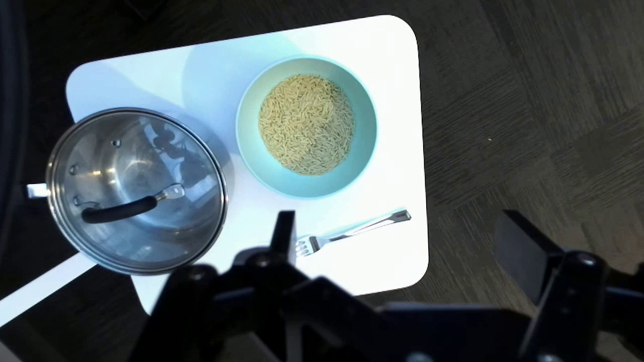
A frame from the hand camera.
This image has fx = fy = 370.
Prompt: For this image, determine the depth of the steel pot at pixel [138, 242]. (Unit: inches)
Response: 15.4 in

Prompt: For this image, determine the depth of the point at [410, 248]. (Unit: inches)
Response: 19.9 in

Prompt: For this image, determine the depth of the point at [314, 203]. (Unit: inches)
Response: 18.7 in

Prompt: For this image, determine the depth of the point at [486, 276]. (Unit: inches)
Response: 51.1 in

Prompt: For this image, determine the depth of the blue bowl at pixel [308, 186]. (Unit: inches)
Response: 16.5 in

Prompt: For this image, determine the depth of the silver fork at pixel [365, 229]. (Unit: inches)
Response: 19.3 in

